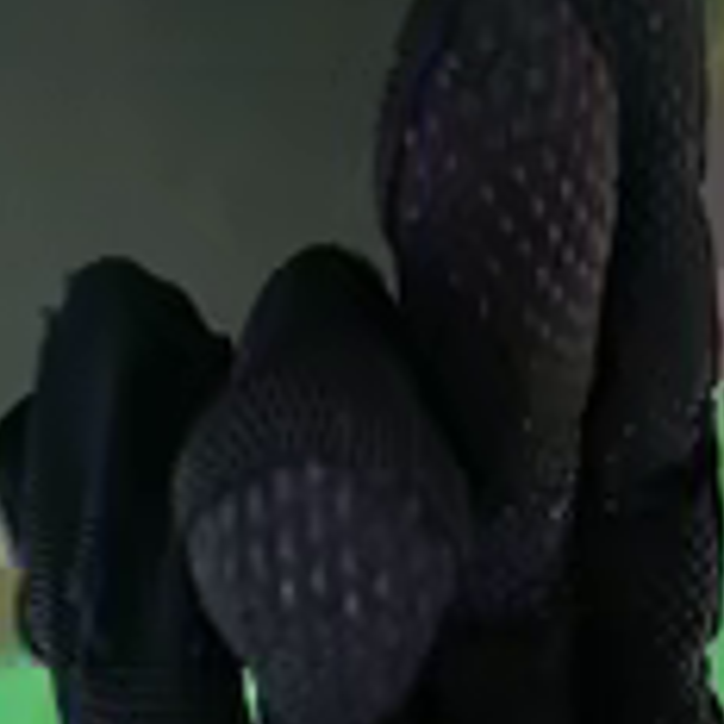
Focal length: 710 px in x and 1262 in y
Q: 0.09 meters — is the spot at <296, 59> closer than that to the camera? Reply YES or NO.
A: NO.
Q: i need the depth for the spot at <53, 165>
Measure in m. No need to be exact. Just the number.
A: 0.16
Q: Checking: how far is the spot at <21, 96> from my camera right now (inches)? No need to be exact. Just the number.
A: 6
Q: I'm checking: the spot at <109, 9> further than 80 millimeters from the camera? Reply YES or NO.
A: YES.
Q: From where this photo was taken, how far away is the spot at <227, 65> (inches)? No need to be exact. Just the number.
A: 6
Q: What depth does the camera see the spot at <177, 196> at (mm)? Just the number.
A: 183
